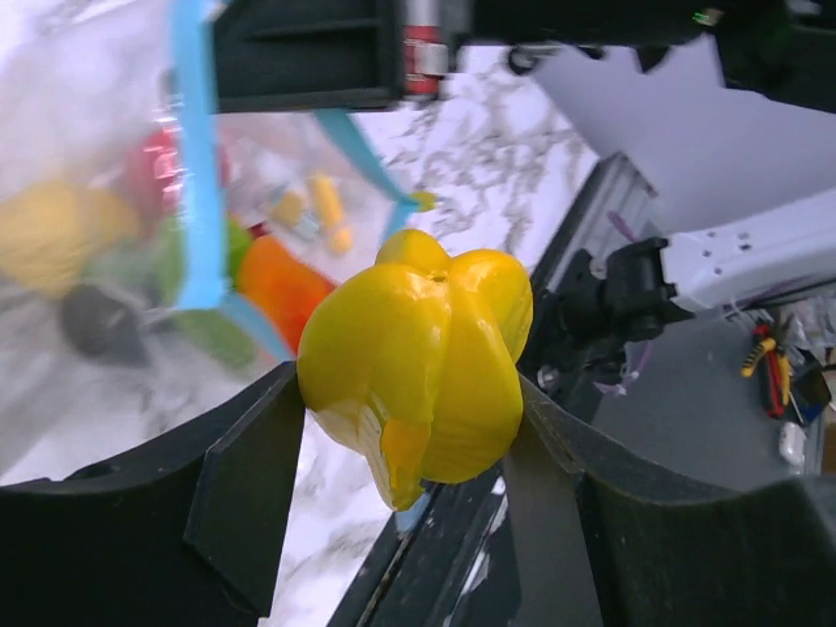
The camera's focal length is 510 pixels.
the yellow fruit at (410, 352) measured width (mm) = 68
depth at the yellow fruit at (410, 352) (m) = 0.11
